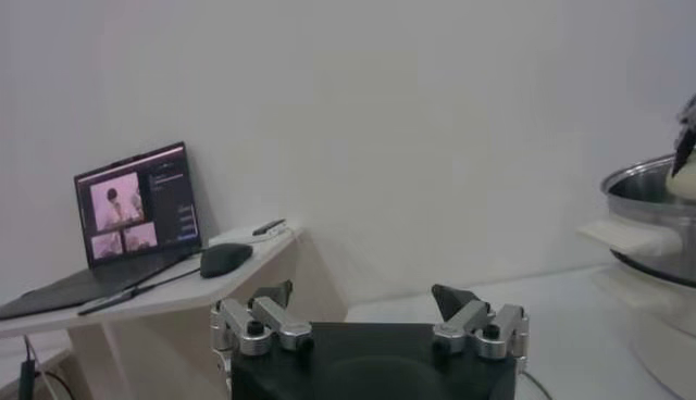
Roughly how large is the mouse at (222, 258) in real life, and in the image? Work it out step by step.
True size ≈ 8.7 cm
Opposite edges: (200, 266), (251, 249)
Apparent size = √((251 - 200)² + (266 - 249)²) = 54 px
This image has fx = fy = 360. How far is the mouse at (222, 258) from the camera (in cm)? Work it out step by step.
Depth = focal length × true size / apparent size = 360 × 8.7 / 54 = 58.0 cm
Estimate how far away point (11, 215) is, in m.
1.038
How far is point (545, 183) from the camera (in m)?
0.679
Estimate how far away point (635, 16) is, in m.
0.598
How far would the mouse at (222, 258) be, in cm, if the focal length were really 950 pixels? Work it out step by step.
Depth = focal length × true size / apparent size = 950 × 8.7 / 54 = 153.1 cm
